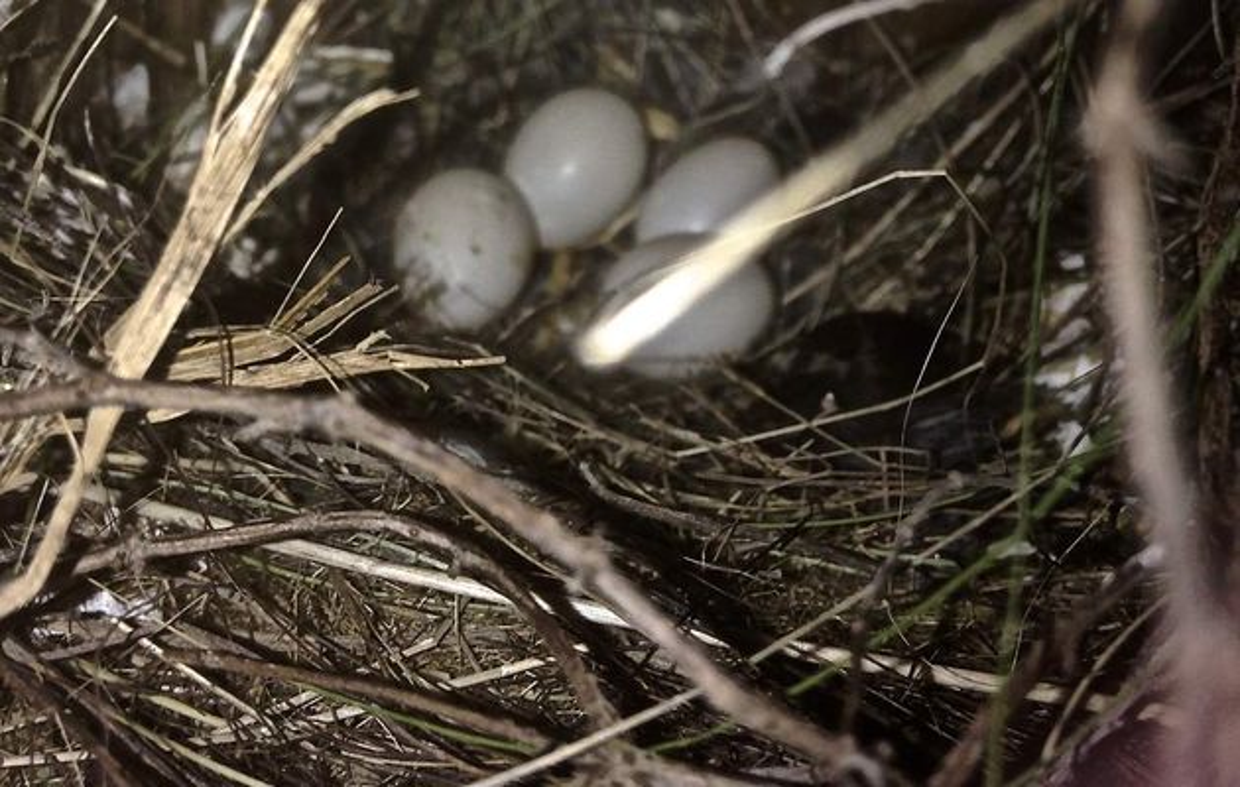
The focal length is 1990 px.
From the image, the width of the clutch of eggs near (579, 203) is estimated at 2 inches.
